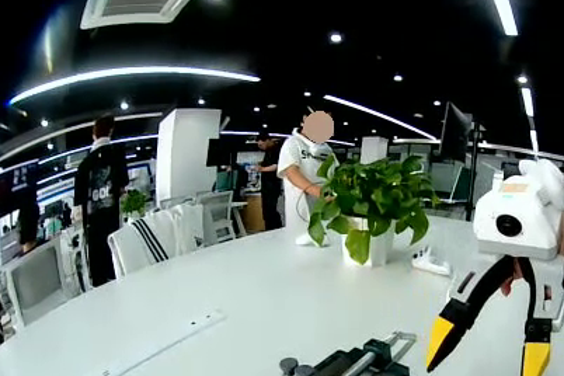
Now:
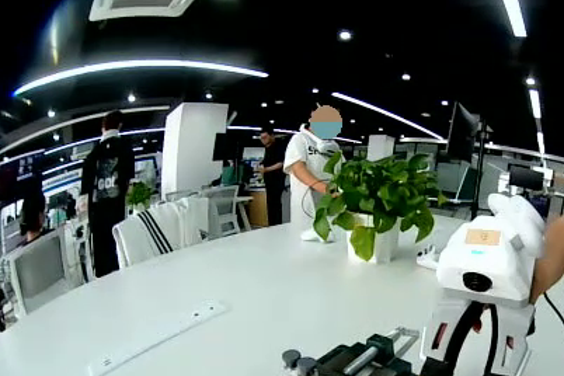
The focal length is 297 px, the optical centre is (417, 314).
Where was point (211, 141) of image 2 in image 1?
[204, 146]
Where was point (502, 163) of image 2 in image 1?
[496, 162]
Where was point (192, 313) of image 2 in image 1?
[189, 322]
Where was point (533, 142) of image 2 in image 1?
[527, 140]
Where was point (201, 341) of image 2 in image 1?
[198, 350]
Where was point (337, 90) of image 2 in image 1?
[329, 93]
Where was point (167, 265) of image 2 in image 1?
[163, 273]
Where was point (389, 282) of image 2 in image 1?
[384, 286]
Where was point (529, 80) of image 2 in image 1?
[521, 79]
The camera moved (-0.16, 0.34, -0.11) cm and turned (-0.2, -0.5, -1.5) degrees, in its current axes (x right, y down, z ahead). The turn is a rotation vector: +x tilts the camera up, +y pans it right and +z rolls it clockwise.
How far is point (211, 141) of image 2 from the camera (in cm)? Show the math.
Match in image 1: (204, 146)
Lens distortion: too large to triangulate
Depth by eye ~ 357.5 cm
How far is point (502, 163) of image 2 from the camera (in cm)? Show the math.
Match in image 1: (496, 162)
Lens distortion: too large to triangulate
Depth by eye ~ 464.0 cm
